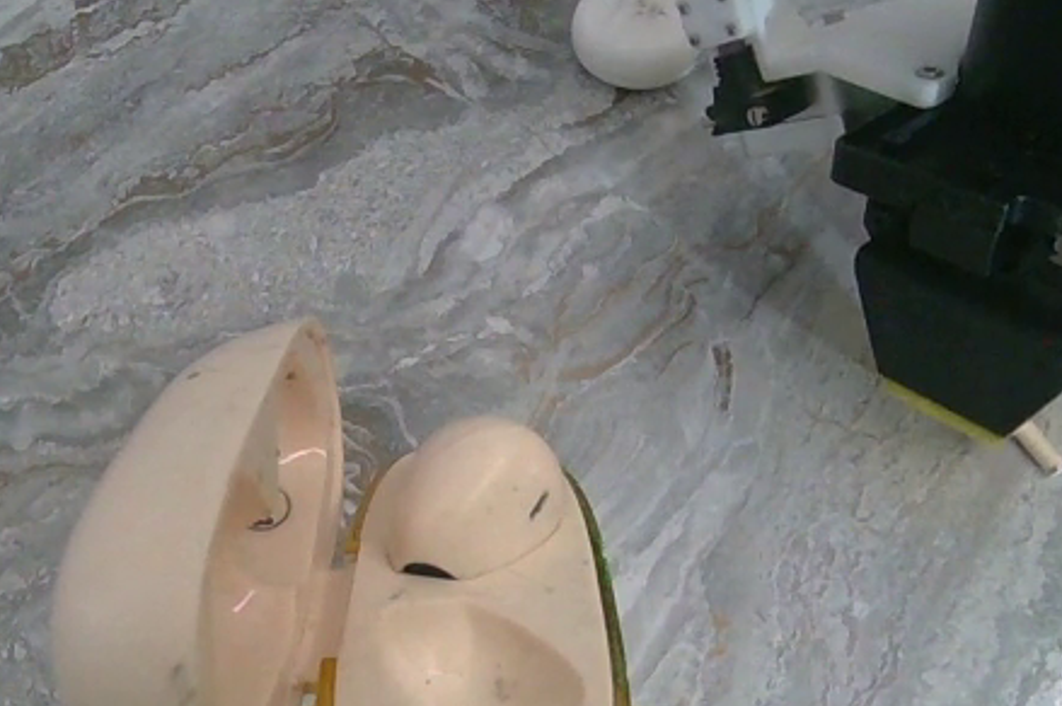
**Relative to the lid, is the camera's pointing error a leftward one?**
No.

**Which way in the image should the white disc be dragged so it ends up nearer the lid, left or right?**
Left.

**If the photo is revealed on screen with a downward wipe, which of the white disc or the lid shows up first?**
The white disc.

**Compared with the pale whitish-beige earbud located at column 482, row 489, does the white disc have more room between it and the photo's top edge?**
No.

